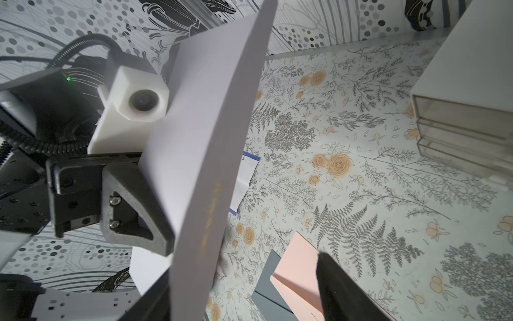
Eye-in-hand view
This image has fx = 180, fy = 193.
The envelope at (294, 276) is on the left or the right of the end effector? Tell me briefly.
Right.

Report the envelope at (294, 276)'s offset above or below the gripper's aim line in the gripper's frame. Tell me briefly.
It's 25 cm down.

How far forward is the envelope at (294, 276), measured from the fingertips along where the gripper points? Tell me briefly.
Looks like 15 cm.

